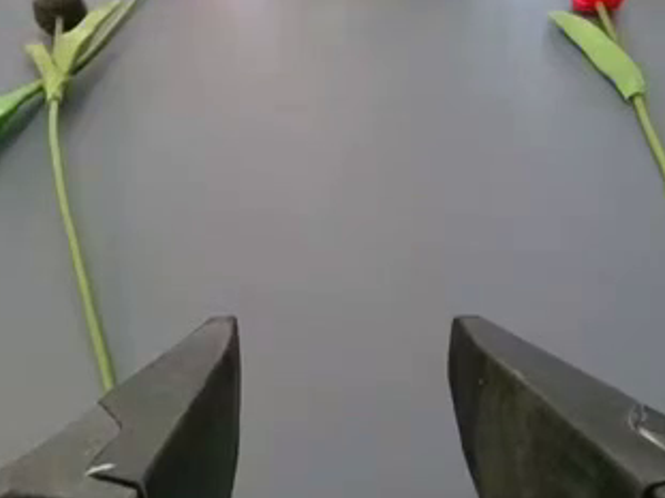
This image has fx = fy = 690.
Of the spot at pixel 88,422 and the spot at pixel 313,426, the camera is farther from the spot at pixel 313,426.
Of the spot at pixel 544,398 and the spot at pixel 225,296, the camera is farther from the spot at pixel 225,296.
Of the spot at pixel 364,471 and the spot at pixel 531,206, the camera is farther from the spot at pixel 531,206.
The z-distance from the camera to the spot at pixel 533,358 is 9.1 cm.
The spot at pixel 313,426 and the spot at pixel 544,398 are 17.3 cm apart.
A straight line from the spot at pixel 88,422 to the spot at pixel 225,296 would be 21.8 cm long.
